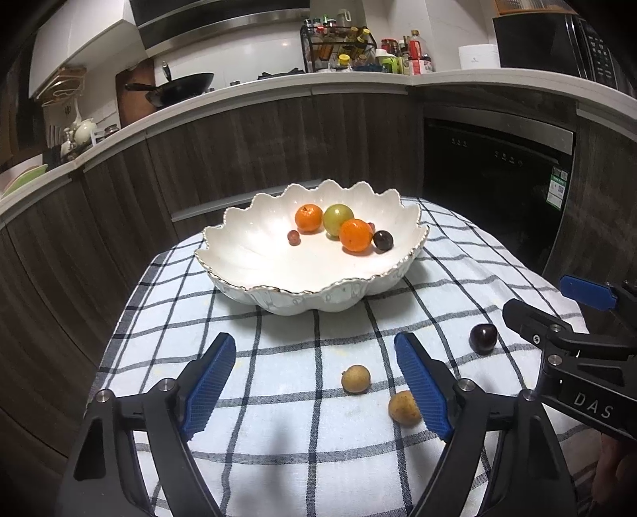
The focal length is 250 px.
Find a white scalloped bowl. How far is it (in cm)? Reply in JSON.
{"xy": [247, 255], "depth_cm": 34.5}
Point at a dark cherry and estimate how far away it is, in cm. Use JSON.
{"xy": [483, 338], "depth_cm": 17.5}
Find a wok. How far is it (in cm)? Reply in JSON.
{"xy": [183, 86], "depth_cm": 66.6}
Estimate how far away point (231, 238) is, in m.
0.341
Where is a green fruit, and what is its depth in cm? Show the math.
Position in the image: (337, 220)
Opposite edges: (326, 232), (345, 205)
Size in pixels = √((345 − 326)² + (232 − 205)²) = 33 px
Physical size ≈ 4.9 cm
Distance from the camera = focal length × physical size / size in pixels = 250 × 4.9 / 33 = 37.1 cm
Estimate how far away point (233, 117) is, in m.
0.649
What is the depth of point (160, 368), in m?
0.207
